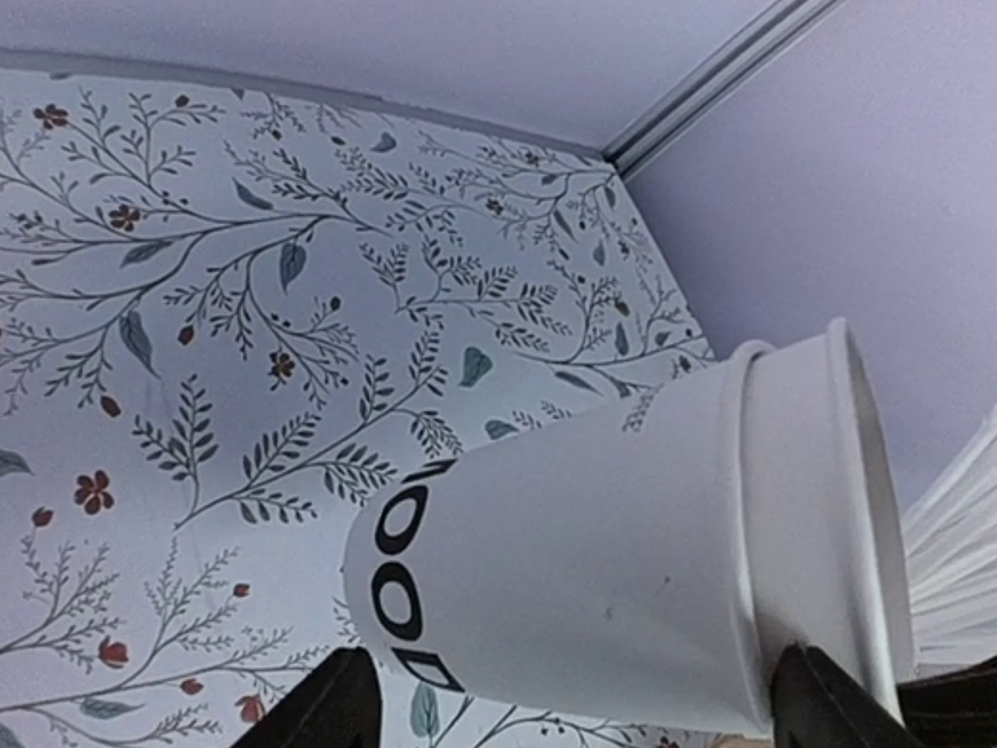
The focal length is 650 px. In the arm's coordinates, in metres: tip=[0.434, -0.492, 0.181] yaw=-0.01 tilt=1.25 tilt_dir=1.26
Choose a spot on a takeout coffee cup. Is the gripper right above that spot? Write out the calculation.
Takeout coffee cup: at (580, 574)
Where the gripper would land: (254, 722)
Offset right in the image: about 0.006 m
Offset up in the image: about 0.022 m
Image right, in the arm's axes = (cos(yaw), sin(yaw)) = (cos(-0.01), sin(-0.01)) = (1.000, -0.010)
Image up, in the arm's axes = (-sin(yaw), cos(yaw)) = (0.010, 1.000)
Move = offset right * image right + offset up * image up = 0.006 * (1.000, -0.010) + 0.022 * (0.010, 1.000) = (0.006, 0.022) m
Target = tip + move = (0.434, -0.492) + (0.006, 0.022) = (0.440, -0.470) m
Distance to move = sqrt(0.006^2 + 0.022^2) = 0.023 m
Lined up (within 0.02 m)? 0.023 >= 0.02, so no
